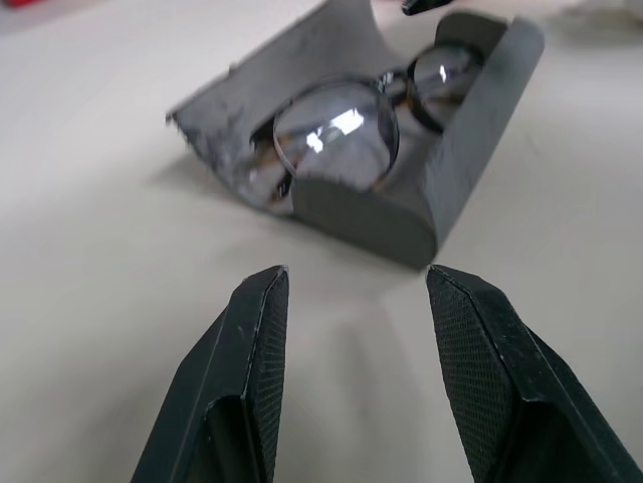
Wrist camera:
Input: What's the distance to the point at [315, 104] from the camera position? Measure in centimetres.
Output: ~17.1 cm
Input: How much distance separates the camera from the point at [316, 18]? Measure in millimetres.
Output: ~201 mm
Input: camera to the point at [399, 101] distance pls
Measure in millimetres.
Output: ~203 mm
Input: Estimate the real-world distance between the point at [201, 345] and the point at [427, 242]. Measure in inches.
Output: ~3.3 in
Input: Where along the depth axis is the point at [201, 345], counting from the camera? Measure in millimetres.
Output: ~69 mm
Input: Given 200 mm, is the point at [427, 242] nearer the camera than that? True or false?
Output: True
